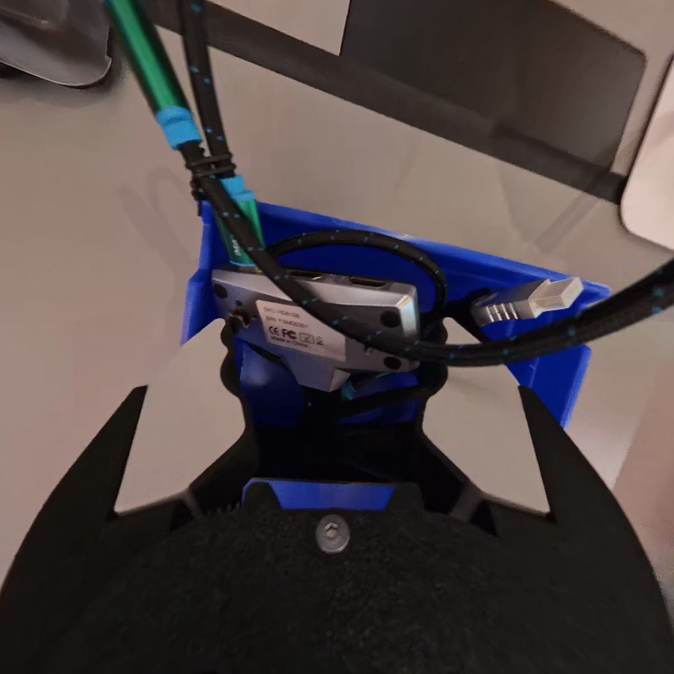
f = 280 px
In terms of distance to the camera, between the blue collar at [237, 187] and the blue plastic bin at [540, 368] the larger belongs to the blue plastic bin.
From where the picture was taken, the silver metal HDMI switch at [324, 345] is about 4.7 inches away.
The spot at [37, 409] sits 8.1 inches from the camera.
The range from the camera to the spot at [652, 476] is 13.4 inches.
